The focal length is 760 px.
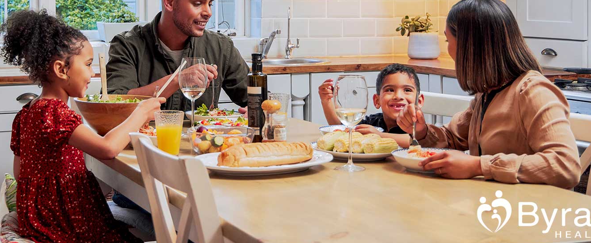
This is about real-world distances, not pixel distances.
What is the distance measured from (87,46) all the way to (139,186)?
0.55 metres

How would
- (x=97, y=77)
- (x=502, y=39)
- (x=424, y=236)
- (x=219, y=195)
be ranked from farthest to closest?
(x=97, y=77), (x=502, y=39), (x=219, y=195), (x=424, y=236)

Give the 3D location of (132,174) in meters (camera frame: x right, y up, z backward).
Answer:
(-0.37, -0.12, -1.75)

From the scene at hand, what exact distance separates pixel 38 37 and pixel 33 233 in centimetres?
52

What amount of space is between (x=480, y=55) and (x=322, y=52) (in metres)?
2.97

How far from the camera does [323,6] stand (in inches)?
185

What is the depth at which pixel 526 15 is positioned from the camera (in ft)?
12.1

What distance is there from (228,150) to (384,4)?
11.0ft

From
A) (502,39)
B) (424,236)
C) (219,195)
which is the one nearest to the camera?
(424,236)

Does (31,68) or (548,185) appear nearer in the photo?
(548,185)

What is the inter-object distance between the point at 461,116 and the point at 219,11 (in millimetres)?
2853

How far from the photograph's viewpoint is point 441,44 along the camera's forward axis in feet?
15.9

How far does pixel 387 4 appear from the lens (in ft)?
16.0

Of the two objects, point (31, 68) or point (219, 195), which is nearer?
point (219, 195)

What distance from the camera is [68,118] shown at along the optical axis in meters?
1.93

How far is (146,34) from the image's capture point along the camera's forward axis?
115 inches

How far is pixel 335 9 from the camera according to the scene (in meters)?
4.75

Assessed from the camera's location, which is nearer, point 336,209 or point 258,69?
point 336,209

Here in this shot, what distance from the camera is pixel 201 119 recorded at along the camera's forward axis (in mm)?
2388

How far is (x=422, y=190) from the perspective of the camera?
1511 mm

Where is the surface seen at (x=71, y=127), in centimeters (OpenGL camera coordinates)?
(-56, -2, -192)

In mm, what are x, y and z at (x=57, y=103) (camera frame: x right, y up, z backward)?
(-607, 47, -1943)

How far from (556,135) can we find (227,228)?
2.55ft
